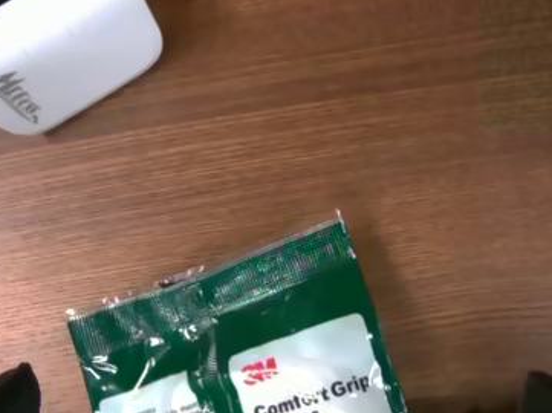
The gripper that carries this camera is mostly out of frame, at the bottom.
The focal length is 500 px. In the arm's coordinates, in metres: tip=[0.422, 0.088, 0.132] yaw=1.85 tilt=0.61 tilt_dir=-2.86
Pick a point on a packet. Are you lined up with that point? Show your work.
Packet: at (243, 384)
Spot straight below the gripper: (280, 346)
Error right in the picture ≈ -0.015 m
Error up in the picture ≈ -0.016 m
Picture right, in the arm's axes = (cos(yaw), sin(yaw)) = (cos(1.85), sin(1.85)) = (-0.276, 0.961)
Picture up, in the arm's axes = (-sin(yaw), cos(yaw)) = (-0.961, -0.276)
Move = error right × picture right + error up × picture up = -0.015 × (-0.276, 0.961) + (-0.016) × (-0.961, -0.276) = (0.020, -0.010) m
Goal = tip + move = (0.422, 0.088) + (0.020, -0.010) = (0.442, 0.078) m
Distance to move = √(0.020² + (-0.010)²) = 0.022 m
Lined up (within 0.02 m)? 0.022 ≥ 0.02, so no
